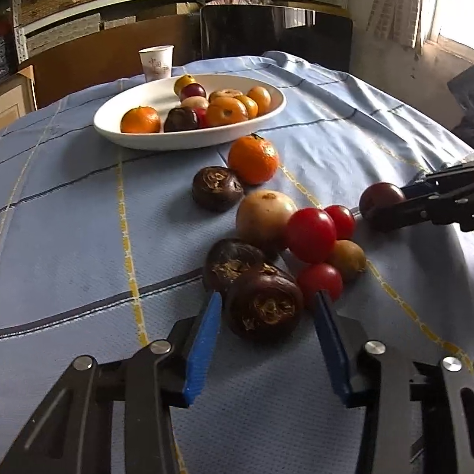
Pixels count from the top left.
How wide is the dark wrinkled fruit @ column 216, row 188 where the fingers would close on it?

About 4cm.

Depth-wise, the dark wrinkled fruit @ column 216, row 188 or the white bowl @ column 156, row 94: which comes first?

Should be the dark wrinkled fruit.

